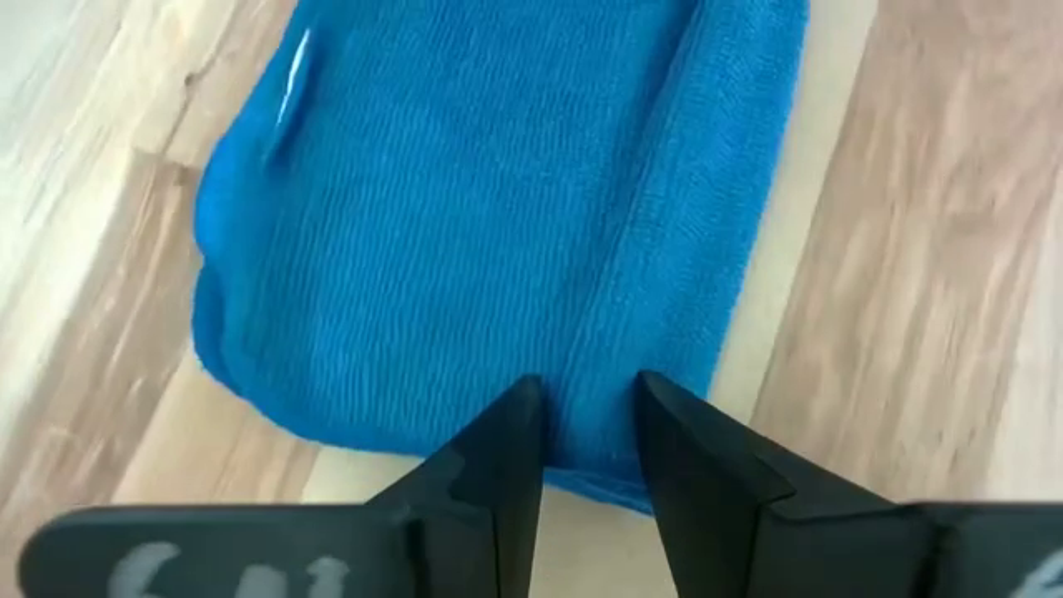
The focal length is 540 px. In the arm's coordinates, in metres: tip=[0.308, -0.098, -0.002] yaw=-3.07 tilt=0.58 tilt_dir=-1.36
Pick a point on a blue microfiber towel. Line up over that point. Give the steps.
Blue microfiber towel: pixel (489, 175)
Going straight down, the gripper lands at: (586, 398)
Gap right in the image ≈ -0.021 m
Gap up in the image ≈ 0.050 m
Image right, in the arm's axes = (cos(yaw), sin(yaw)) = (cos(-3.07), sin(-3.07)) = (-0.997, -0.072)
Image up, in the arm's axes = (-sin(yaw), cos(yaw)) = (0.072, -0.997)
Move = gap right * image right + gap up * image up = -0.021 * (-0.997, -0.072) + 0.050 * (0.072, -0.997) = (0.025, -0.048) m
New position = tip + move = (0.308, -0.098) + (0.025, -0.048) = (0.333, -0.146) m
Distance to move = sqrt(0.025^2 + (-0.048)^2) = 0.054 m
Lined up before the move (within 0.02 m)? 0.054 >= 0.02, so no
